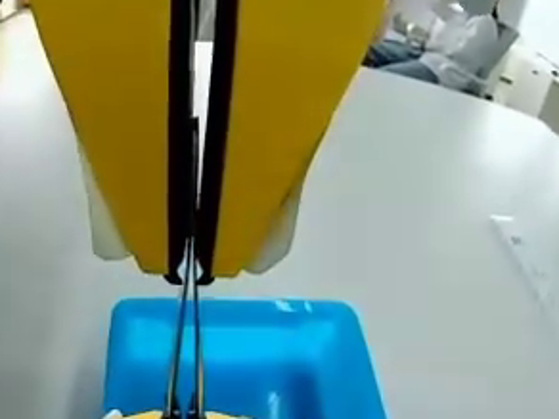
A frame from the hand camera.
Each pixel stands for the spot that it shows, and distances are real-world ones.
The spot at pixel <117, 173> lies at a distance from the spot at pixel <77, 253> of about 0.24m.
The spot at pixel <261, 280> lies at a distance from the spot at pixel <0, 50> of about 3.18m.
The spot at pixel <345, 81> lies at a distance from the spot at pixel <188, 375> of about 0.19m.
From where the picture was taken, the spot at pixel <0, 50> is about 2.36m away.
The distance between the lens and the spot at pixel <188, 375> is 0.20m.
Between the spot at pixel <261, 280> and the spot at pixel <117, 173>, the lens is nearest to the spot at pixel <117, 173>.
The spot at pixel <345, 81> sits 0.05m from the camera.
